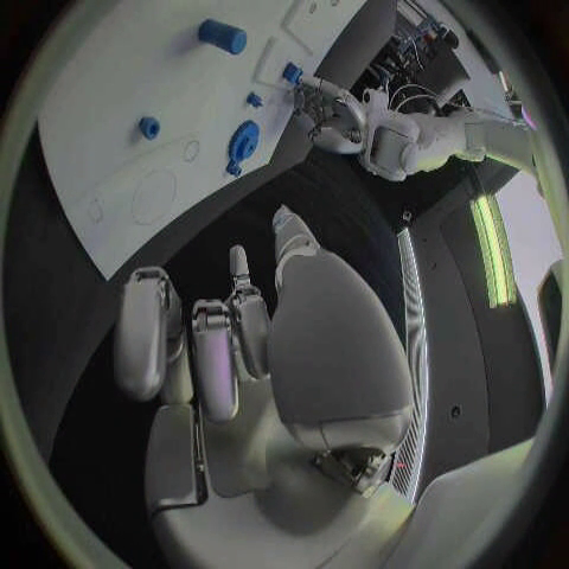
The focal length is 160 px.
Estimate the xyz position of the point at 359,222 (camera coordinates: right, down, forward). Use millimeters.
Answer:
(826, -515, 1496)

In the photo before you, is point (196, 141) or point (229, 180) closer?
point (196, 141)

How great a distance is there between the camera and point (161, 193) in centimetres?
14.8

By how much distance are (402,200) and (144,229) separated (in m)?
3.080

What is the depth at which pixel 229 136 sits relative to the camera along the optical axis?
0.610 ft

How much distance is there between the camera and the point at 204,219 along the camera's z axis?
308 mm

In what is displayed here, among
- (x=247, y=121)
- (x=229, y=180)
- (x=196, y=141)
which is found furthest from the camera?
(x=229, y=180)

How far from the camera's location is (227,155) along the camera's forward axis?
21.5cm

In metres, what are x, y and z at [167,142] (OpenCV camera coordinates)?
(-0.112, -0.112, 0.110)

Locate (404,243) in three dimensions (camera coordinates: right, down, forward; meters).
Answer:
(1.897, -0.494, 1.969)

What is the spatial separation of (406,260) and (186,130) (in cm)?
246.2

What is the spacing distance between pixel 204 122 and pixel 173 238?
17.4 cm

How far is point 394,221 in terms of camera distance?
85.06 inches

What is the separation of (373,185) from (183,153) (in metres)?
2.746

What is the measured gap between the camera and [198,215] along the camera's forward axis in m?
0.276

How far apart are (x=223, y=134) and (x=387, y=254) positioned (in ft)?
6.507

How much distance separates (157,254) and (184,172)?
5.05 inches

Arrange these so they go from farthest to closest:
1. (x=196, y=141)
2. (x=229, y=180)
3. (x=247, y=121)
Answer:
(x=229, y=180) → (x=247, y=121) → (x=196, y=141)

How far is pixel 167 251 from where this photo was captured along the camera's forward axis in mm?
248

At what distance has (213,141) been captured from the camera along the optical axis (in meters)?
0.168

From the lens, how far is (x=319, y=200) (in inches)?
48.60
